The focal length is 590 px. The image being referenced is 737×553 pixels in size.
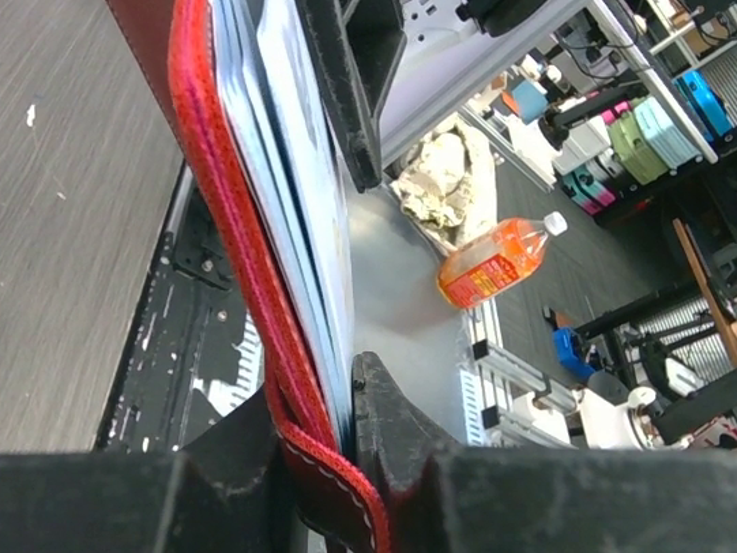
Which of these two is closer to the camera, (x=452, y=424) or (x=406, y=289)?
(x=452, y=424)

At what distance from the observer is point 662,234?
6040 millimetres

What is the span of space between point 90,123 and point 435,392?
1.727ft

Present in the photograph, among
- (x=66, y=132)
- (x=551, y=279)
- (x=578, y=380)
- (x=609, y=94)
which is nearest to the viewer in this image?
(x=66, y=132)

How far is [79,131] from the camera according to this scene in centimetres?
57.5

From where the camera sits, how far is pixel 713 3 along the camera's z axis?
34.37 inches

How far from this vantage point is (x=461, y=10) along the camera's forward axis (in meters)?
0.482

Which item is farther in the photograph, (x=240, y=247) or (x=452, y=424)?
(x=452, y=424)

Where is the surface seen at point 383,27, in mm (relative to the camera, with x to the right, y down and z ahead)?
(4, -76, 180)

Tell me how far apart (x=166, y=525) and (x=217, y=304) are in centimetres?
57.2

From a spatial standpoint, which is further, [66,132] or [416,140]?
[416,140]

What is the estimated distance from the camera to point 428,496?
4.0 cm

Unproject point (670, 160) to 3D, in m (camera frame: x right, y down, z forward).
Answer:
(2.276, -0.877, 4.544)

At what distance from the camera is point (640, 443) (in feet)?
3.204

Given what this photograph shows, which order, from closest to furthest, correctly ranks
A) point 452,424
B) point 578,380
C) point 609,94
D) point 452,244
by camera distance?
point 452,424
point 452,244
point 609,94
point 578,380

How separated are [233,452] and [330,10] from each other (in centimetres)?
8.8

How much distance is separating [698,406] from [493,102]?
90.3 centimetres

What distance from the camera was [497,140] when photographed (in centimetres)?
145.6

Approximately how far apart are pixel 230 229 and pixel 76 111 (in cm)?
60.4

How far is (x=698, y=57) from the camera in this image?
480.0 cm

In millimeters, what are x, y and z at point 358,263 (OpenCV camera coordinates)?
(-14, -18, 808)

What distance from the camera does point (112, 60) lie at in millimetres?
657

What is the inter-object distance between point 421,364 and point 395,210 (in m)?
0.279
